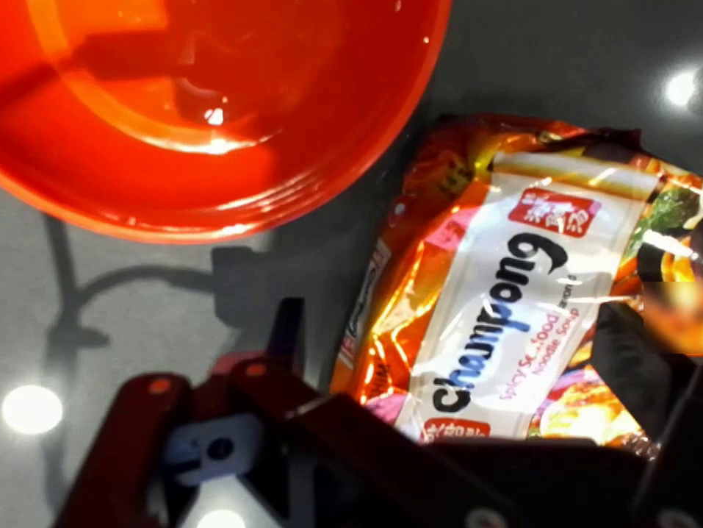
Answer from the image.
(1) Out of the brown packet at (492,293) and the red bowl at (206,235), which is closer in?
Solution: The red bowl, it seems.
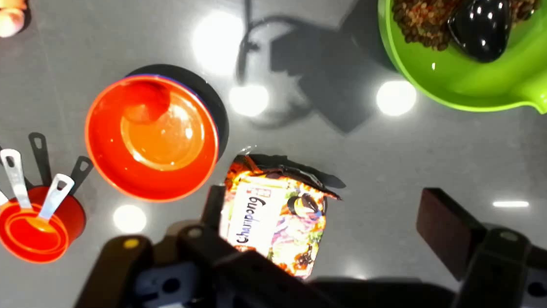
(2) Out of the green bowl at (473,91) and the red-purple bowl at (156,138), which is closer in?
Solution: The green bowl, it seems.
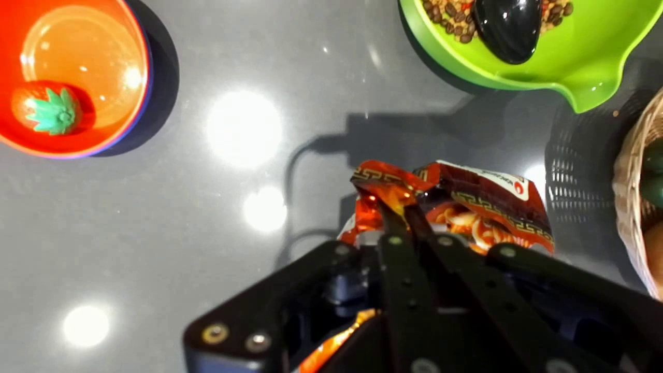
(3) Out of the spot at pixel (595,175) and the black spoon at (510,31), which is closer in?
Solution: The black spoon at (510,31), it seems.
